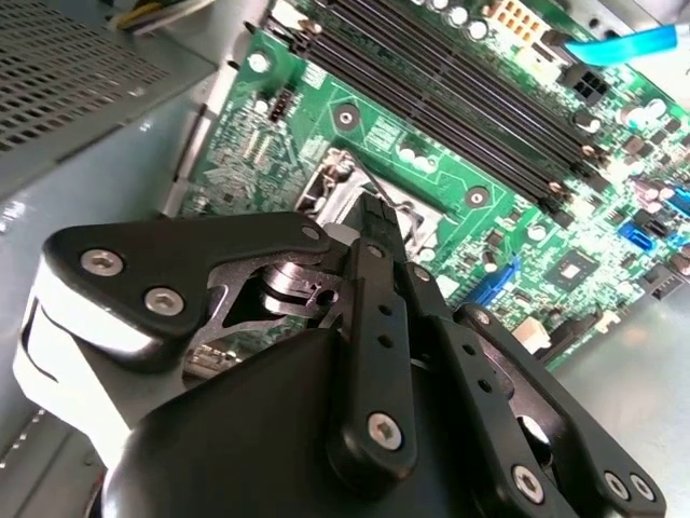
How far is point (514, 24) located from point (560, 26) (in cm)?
2.4

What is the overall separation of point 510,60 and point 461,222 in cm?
7.7

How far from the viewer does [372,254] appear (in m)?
0.127

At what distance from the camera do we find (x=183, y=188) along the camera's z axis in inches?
8.52

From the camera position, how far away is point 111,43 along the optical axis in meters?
0.146

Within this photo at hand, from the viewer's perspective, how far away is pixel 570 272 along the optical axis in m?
0.232

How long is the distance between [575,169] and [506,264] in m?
0.055

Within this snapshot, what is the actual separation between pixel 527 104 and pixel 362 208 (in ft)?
0.298

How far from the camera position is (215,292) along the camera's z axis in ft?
0.299

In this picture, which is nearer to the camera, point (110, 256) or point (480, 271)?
point (110, 256)

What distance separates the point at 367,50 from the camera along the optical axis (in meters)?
0.175

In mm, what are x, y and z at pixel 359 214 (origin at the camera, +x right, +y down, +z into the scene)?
(6, -15, 153)

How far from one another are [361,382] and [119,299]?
0.041 m

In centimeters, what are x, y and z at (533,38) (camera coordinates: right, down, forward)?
(7.4, -8.5, 16.4)

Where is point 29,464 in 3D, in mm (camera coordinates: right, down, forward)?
(-127, 84, 170)

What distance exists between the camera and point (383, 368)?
0.077 metres

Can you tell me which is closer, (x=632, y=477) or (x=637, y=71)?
(x=632, y=477)

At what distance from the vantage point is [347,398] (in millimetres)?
67

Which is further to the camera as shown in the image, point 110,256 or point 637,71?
point 637,71

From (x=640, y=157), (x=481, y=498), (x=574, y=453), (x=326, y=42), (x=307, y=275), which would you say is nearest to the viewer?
(x=481, y=498)

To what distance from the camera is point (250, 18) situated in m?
0.179

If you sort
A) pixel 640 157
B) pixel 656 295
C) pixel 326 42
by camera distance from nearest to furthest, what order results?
1. pixel 326 42
2. pixel 640 157
3. pixel 656 295

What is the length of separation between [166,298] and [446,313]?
0.073m
